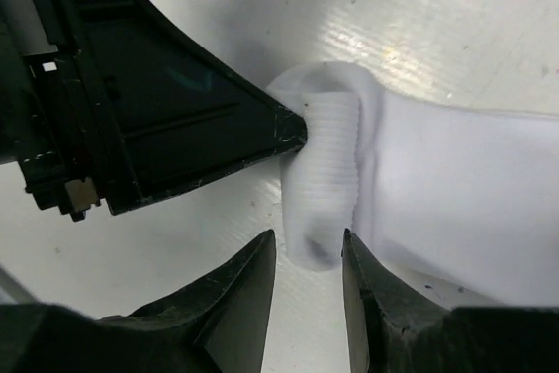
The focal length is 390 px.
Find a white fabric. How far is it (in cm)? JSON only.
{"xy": [506, 205], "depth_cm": 17.0}
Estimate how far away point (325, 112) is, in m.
0.17
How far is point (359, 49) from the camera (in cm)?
18.6
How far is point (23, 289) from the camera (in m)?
0.29
